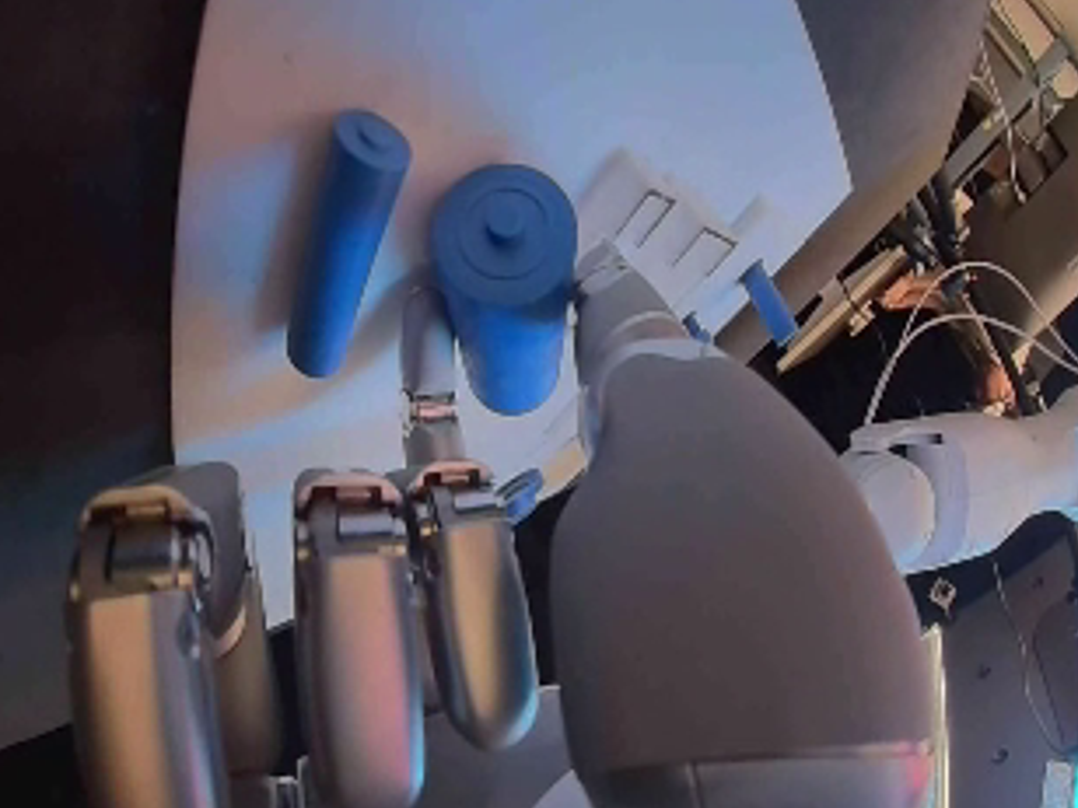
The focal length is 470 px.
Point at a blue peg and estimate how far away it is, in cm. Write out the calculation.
Pixel: (348, 239)
Endpoints: (298, 369), (380, 116)
Size in the image = √((380 - 298)² + (369 - 116)²) = 266 px
Real size ≈ 4.8 cm
Distance = focal length · real size / size in the image = 470 · 4.8 / 266 = 8.5 cm
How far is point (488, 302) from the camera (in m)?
0.11
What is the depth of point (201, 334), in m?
0.09
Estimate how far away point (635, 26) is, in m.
0.09
